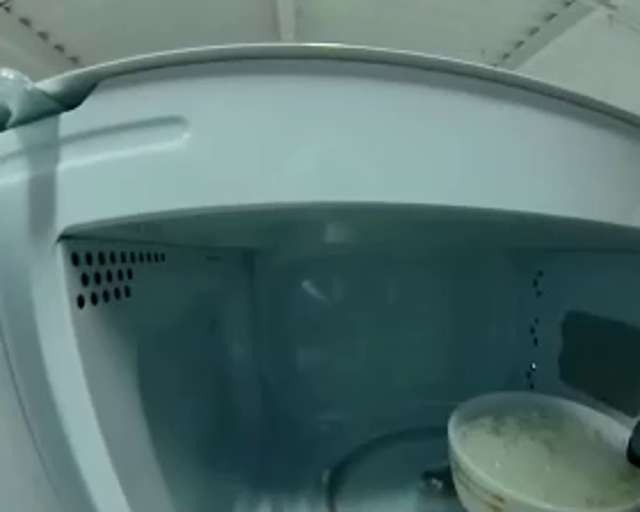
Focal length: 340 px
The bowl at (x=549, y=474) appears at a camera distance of 4 inches.
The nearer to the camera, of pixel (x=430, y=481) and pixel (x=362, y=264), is pixel (x=430, y=481).
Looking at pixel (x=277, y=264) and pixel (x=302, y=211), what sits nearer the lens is pixel (x=302, y=211).
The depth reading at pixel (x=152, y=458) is 4 inches.
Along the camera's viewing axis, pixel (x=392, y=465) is 9 inches out.
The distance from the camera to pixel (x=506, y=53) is 116 inches.
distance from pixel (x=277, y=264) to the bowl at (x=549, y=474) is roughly 11 inches
